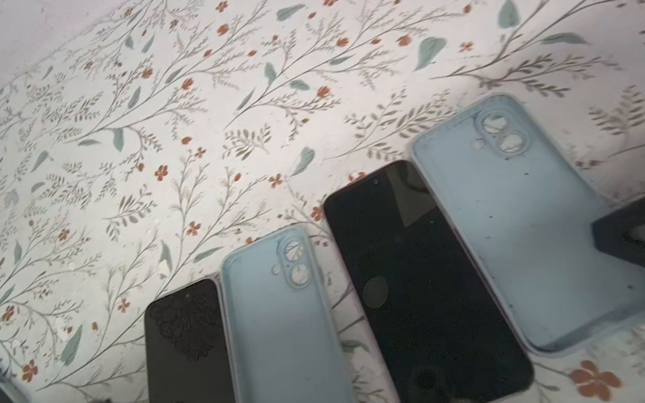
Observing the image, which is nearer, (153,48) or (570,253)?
(570,253)

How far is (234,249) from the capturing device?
0.925ft

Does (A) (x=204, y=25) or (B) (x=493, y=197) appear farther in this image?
(A) (x=204, y=25)

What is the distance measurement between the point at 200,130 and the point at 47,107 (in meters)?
0.285

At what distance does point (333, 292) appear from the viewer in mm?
246

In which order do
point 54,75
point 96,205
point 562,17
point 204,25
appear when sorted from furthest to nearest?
point 54,75 → point 204,25 → point 96,205 → point 562,17

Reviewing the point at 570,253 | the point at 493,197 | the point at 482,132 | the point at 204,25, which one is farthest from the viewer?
the point at 204,25

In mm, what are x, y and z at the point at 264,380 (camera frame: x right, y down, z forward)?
(-41, 114, 232)

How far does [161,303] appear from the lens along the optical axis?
0.267 metres

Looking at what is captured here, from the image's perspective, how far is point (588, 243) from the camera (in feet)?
0.721

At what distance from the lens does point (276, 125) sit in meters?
0.323

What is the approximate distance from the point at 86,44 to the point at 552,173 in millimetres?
586

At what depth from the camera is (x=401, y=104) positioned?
0.296 m

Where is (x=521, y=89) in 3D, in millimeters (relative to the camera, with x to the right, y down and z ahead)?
(137, -73, 272)

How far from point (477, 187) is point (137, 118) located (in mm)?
350

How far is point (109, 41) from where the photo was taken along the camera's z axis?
1.557 ft

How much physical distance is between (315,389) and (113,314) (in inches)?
7.53

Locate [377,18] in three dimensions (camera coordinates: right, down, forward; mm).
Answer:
(47, -157, 342)

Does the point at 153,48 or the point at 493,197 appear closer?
the point at 493,197

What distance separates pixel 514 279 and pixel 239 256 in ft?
0.613

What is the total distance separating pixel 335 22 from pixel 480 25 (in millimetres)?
127

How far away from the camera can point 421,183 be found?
0.260m

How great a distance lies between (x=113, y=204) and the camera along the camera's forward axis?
34.2 centimetres
